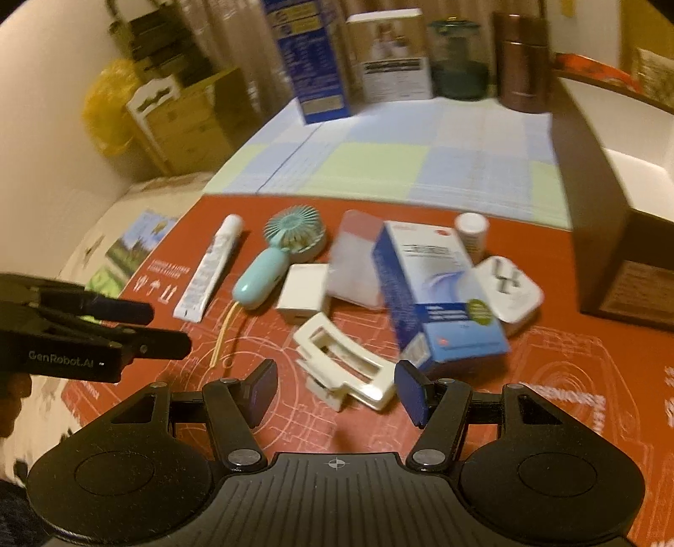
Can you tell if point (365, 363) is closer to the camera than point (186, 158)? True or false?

True

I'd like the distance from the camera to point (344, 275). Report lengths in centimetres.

27.9 cm.

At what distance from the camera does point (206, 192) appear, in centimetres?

Maybe 48.8 cm.

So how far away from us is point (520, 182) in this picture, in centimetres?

I'd estimate 32.7 cm.

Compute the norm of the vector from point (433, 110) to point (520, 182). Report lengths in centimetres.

Roughly 25.2 cm in a straight line.

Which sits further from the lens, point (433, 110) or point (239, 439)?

Point (433, 110) is deeper.

